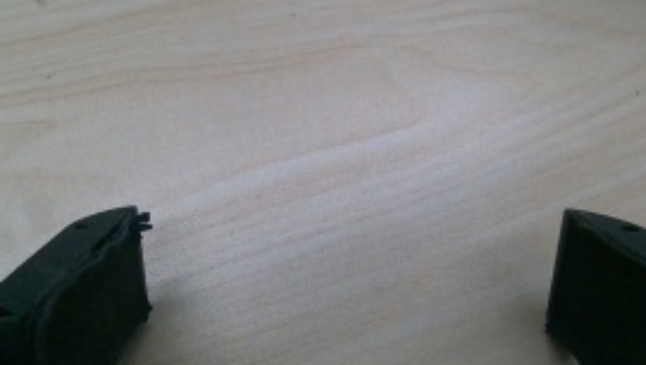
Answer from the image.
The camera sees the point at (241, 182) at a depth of five inches.
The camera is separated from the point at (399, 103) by five inches.
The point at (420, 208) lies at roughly five inches from the camera.
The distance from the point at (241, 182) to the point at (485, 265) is two inches.
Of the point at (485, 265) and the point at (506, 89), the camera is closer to the point at (485, 265).
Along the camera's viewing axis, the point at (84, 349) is three inches out.
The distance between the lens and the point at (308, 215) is four inches.
